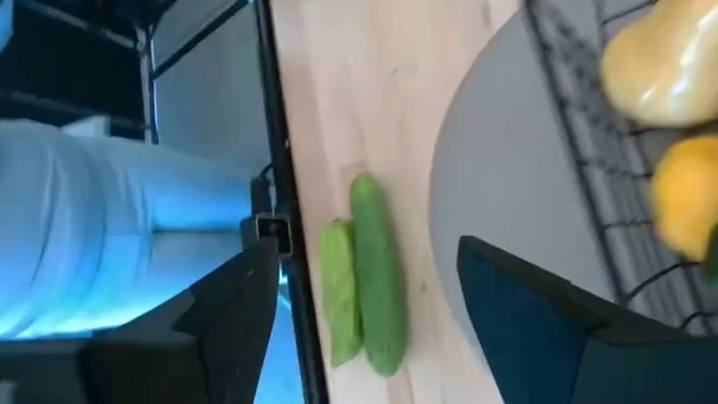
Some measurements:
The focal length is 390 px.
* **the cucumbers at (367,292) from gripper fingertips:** 0.207 metres.
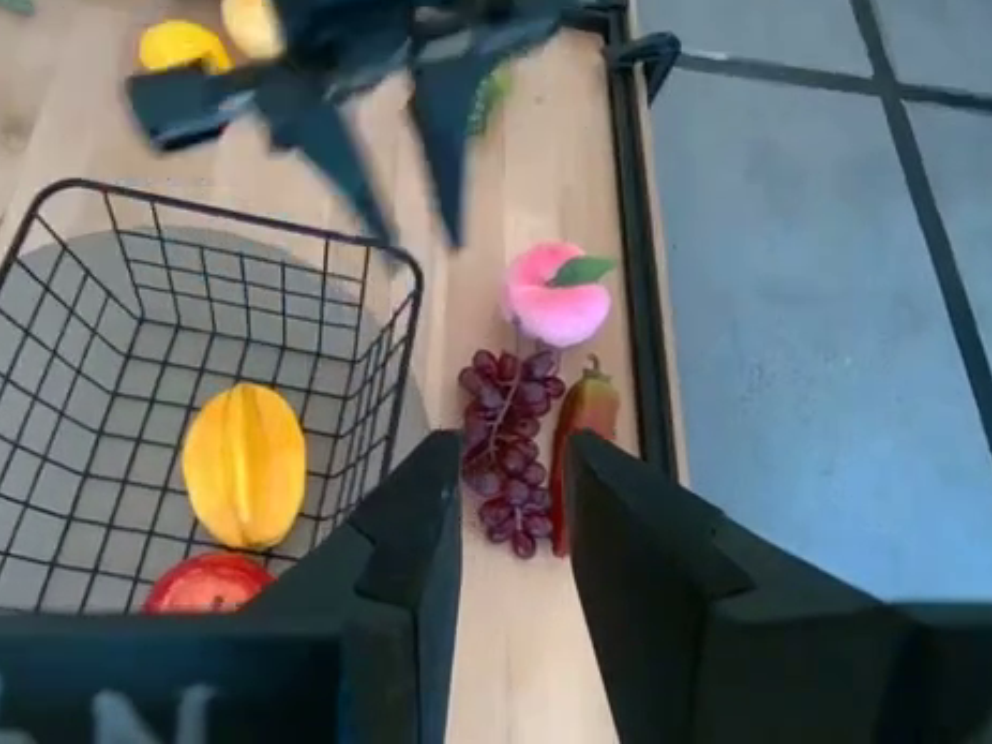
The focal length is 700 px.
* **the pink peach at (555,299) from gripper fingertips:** 0.378 metres.
